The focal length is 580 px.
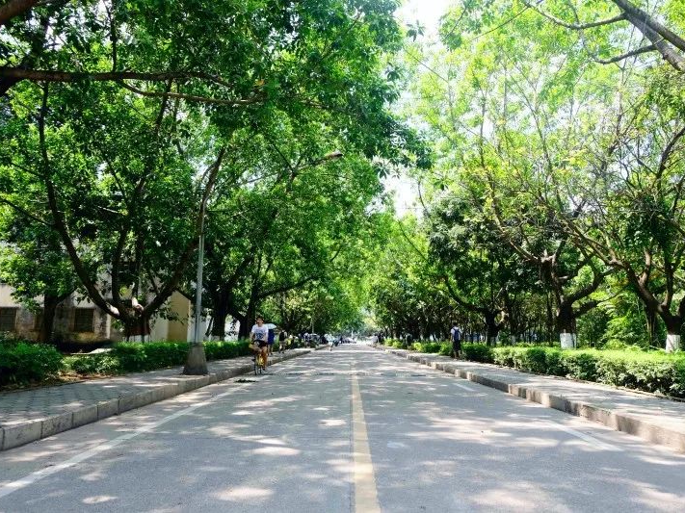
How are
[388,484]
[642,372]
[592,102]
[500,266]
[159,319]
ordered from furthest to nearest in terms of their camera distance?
1. [159,319]
2. [500,266]
3. [592,102]
4. [642,372]
5. [388,484]

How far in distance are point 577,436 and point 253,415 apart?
4717mm

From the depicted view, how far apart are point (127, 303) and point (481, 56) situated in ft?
52.8

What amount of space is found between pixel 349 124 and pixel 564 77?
6.14 meters

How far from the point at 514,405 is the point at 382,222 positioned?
16230 millimetres

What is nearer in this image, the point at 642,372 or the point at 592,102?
the point at 642,372

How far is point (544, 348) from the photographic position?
1919 centimetres

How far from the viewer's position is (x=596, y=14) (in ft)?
45.4

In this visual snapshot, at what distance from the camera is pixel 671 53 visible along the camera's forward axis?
838 centimetres

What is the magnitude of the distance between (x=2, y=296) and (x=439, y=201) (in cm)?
2778

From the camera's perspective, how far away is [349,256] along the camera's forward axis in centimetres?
3338

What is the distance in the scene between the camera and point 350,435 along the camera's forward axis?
7082 millimetres

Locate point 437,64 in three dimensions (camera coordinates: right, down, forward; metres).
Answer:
(3.25, -6.53, 19.72)

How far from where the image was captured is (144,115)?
17.0m

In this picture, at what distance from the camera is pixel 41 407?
8.40 meters

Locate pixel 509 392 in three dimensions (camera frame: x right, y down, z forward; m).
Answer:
(4.04, 3.29, 13.96)

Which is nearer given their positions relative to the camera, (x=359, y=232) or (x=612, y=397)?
(x=612, y=397)

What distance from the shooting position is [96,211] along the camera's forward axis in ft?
57.7

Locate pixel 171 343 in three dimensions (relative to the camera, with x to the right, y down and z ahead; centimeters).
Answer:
(-608, 309, 2087)

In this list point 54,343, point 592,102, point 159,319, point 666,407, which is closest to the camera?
point 666,407

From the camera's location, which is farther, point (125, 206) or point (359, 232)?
point (359, 232)

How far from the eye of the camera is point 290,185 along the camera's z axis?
21.6 metres

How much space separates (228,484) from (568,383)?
39.8ft
